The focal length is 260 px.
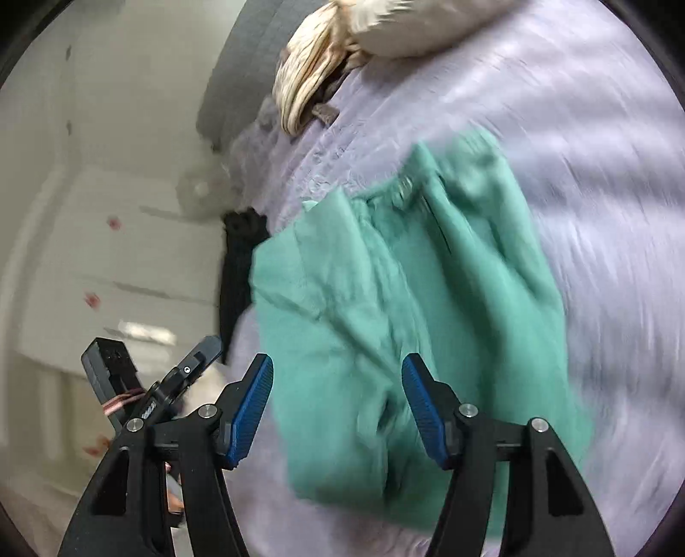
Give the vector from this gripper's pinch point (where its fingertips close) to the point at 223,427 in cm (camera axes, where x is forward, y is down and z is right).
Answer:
(-6.3, 0.4, -3.4)

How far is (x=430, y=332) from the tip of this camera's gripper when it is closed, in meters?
0.072

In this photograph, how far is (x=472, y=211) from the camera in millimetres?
151

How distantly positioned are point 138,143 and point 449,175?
8.173 ft

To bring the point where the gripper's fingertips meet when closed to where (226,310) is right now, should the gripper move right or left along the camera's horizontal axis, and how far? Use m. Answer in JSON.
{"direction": "left", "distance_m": 0.287}

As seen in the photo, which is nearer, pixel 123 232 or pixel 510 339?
pixel 510 339

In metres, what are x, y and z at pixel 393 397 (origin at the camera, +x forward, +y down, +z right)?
(0.169, 0.073, 0.041)

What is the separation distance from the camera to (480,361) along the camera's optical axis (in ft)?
0.418

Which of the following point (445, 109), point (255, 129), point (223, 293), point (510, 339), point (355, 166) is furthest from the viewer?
point (255, 129)

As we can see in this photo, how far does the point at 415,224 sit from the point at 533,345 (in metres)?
0.128

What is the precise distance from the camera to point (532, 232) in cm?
11.2

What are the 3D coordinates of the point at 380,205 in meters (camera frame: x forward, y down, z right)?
(0.231, -0.079, 0.042)

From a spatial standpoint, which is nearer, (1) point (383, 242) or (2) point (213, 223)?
(1) point (383, 242)

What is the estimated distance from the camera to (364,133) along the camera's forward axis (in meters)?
0.309

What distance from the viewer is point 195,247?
6.641 ft

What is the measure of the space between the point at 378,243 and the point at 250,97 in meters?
1.513

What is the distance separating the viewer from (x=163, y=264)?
1.835m

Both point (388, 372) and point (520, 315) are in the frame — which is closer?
point (520, 315)

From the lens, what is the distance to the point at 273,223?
0.625 metres

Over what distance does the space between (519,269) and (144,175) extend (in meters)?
2.795

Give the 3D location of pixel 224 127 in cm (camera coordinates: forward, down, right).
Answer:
(136.7, -107.5, -72.1)

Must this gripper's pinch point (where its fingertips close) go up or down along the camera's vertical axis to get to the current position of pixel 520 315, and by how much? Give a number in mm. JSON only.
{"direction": "up", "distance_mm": 25}

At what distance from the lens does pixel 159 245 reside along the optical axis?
72.82 inches

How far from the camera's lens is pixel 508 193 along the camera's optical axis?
12.3 centimetres

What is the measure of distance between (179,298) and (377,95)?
2.055 meters

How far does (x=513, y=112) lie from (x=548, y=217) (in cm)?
8.5

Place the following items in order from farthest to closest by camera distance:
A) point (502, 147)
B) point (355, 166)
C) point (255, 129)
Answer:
point (255, 129) → point (355, 166) → point (502, 147)
